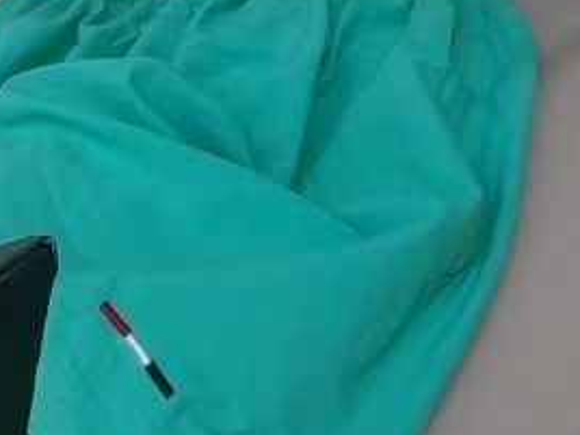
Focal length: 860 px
distance from pixel column 522, row 269 to pixel column 282, row 431 in mm?
=> They're about 109 mm apart.
Depth to pixel column 187, row 256, please. Report lengths in mm.
=> Estimated at 291 mm.
How far is pixel column 557, row 102 from me, looking through this camera in mm?
=> It's 367 mm away.
Pixel column 213, row 394 vs pixel column 109, row 154: is the first one farther from the camera? (Y/N)
=> N
